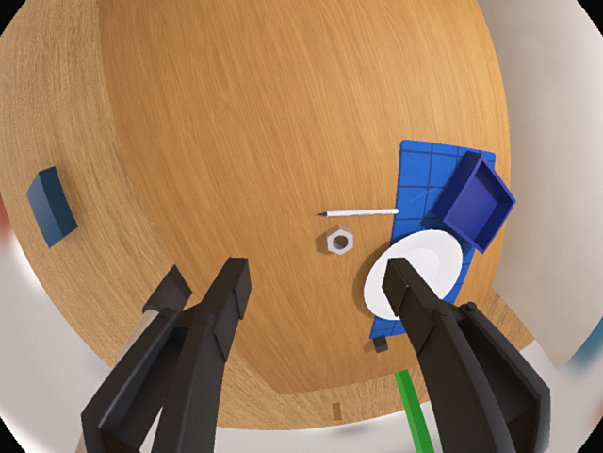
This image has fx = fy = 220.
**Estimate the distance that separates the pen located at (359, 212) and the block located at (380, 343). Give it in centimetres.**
33 cm

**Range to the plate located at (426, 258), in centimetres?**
36 cm

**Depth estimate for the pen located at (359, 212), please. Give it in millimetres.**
323 mm

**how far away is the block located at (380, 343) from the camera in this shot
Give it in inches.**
17 in

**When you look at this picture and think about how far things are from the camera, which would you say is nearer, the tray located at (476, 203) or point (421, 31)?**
Point (421, 31)

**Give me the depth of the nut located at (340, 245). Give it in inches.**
14 in

